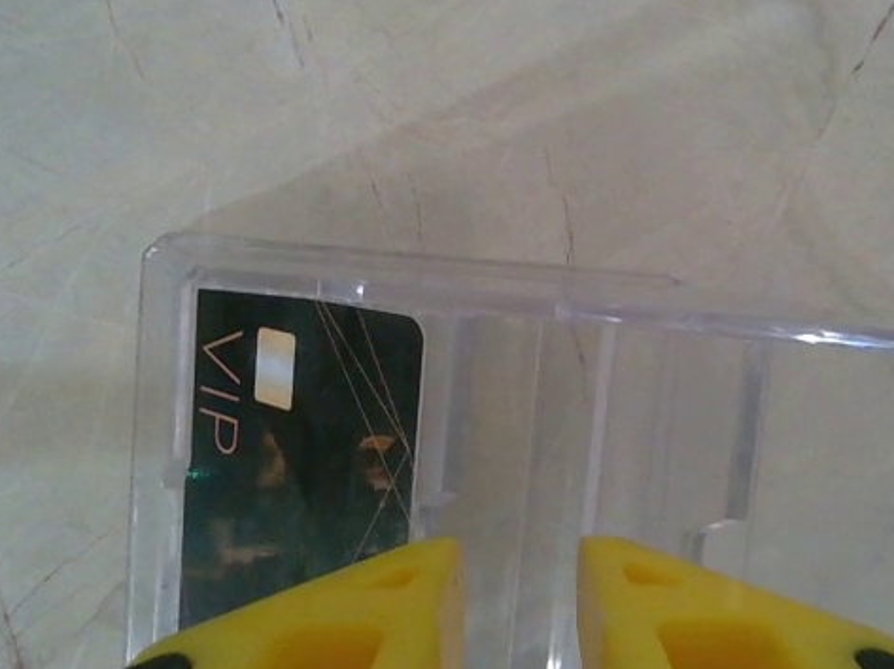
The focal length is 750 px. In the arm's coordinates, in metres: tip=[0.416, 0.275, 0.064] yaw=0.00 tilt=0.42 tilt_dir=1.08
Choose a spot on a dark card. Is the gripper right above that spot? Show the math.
Dark card: pixel (271, 407)
Going straight down, the gripper lands at: (466, 465)
Gap right in the image ≈ -0.033 m
Gap up in the image ≈ 0.017 m
Image right, in the arm's axes = (cos(yaw), sin(yaw)) = (cos(0.00), sin(0.00)) = (1.000, 0.000)
Image up, in the arm's axes = (-sin(yaw), cos(yaw)) = (0.000, 1.000)
Move = gap right * image right + gap up * image up = -0.033 * (1.000, 0.000) + 0.017 * (0.000, 1.000) = (-0.033, 0.017) m
Goal = tip + move = (0.416, 0.275) + (-0.033, 0.017) = (0.383, 0.292) m
Distance to move = sqrt((-0.033)^2 + 0.017^2) = 0.037 m
Lined up (within 0.02 m)? 0.037 >= 0.02, so no
